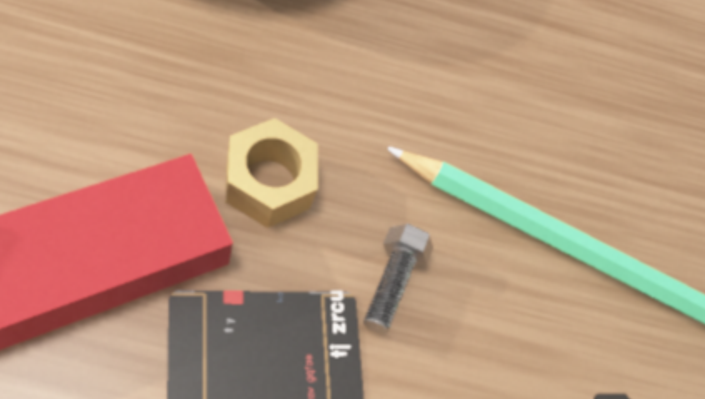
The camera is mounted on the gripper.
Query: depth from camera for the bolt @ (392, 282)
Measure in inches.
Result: 7.8 in
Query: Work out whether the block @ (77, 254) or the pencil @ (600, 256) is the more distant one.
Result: the pencil
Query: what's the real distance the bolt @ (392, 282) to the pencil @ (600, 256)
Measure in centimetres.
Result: 6.8 cm
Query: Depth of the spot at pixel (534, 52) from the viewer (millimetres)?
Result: 263 mm
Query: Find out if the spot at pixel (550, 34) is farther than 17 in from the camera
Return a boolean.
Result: false
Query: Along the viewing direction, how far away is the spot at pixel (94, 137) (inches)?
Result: 8.2 in
